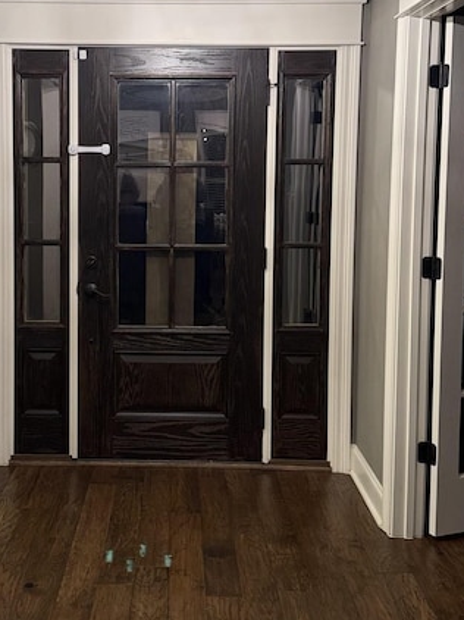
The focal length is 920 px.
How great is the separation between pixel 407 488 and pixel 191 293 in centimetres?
138

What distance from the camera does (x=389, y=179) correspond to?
3.74 metres

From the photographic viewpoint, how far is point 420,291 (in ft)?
11.7

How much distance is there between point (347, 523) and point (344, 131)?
1.76 m

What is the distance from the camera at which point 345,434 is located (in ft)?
14.8

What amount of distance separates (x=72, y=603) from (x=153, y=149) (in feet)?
6.96

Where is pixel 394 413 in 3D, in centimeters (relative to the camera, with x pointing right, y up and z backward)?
(63, -40, -370)

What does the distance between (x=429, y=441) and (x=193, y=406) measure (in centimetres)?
128

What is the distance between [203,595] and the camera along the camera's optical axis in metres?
3.21

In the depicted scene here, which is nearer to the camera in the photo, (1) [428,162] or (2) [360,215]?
(1) [428,162]

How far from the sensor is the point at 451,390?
3.59 meters

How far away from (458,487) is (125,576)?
4.34ft

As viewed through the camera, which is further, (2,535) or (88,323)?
(88,323)

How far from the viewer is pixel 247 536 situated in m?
3.71

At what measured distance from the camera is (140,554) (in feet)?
11.5

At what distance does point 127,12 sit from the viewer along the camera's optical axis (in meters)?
4.16

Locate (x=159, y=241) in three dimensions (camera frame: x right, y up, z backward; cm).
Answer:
(-35, 33, -438)

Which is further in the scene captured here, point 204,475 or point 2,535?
point 204,475

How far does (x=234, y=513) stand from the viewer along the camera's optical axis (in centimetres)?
395

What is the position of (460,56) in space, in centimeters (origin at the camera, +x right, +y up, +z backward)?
(83, 93, -337)

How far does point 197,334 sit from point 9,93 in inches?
57.3
